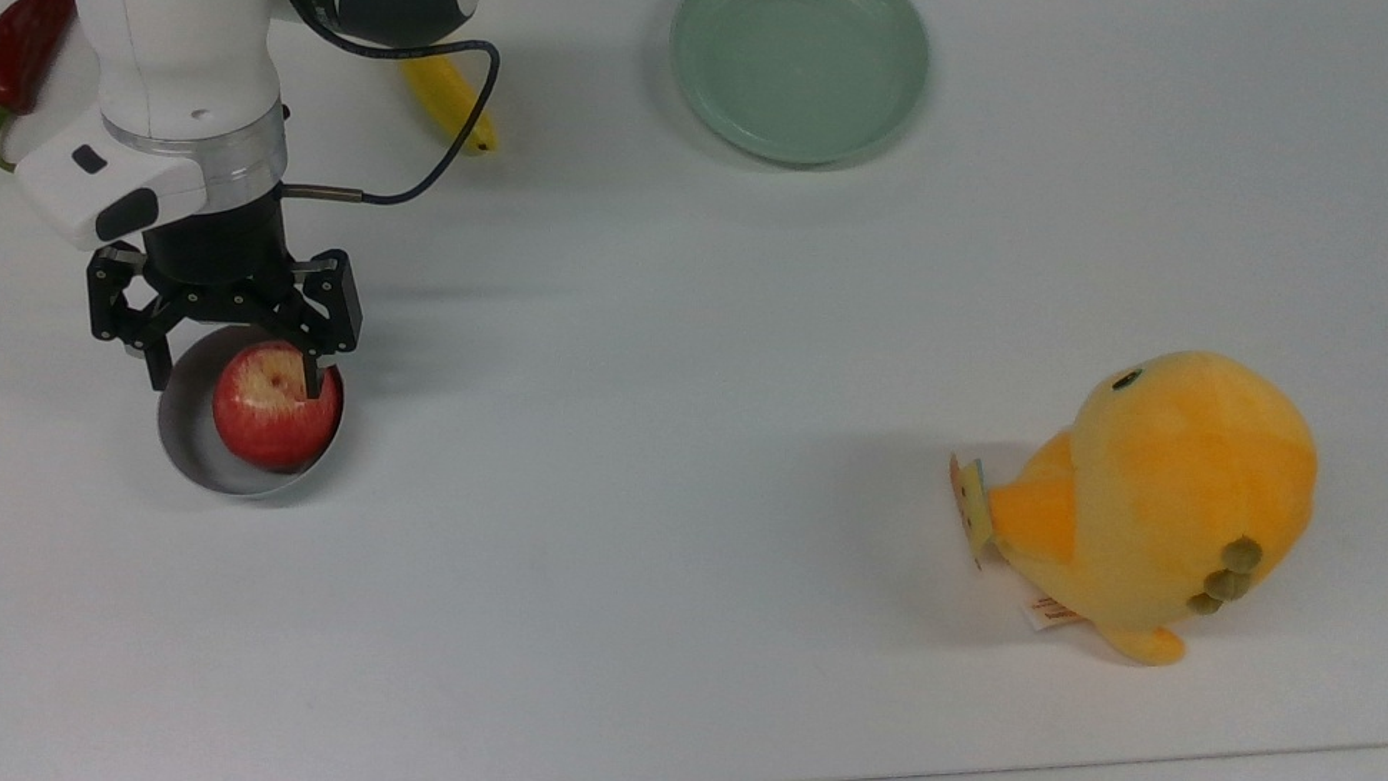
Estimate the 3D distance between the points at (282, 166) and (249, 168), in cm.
2.9
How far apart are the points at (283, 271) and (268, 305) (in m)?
0.025
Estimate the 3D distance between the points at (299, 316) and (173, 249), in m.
0.100
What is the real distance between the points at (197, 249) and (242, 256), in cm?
2.3
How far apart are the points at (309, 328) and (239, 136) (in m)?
0.173
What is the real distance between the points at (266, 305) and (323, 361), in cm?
5.7
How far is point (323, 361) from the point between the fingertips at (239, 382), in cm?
6.4
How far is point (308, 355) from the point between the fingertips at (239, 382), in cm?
6.4
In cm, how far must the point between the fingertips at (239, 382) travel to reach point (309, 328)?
6.5
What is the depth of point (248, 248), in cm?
68.2
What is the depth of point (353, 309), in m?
0.760
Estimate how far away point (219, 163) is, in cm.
63.1
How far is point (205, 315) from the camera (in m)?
0.738
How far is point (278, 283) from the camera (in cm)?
72.2
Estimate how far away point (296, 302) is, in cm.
75.6
